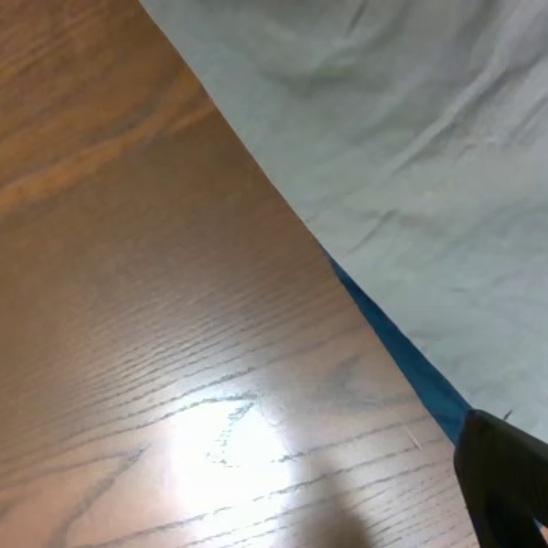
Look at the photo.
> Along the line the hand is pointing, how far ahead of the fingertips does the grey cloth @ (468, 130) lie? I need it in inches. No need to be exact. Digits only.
9
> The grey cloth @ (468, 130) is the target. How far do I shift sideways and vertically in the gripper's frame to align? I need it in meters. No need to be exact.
right 0.15 / up 0.03
